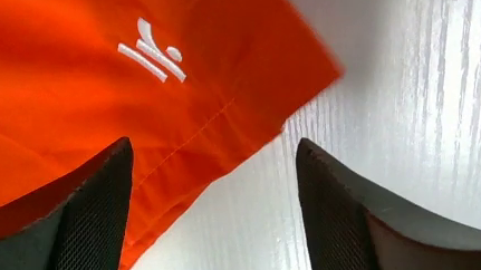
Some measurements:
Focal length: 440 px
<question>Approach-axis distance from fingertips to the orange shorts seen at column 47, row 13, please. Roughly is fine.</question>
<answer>8cm</answer>
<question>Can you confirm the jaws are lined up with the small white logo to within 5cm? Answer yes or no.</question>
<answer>yes</answer>
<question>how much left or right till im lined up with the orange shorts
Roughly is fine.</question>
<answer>left: 7cm</answer>
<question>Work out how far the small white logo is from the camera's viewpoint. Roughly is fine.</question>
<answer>19cm</answer>
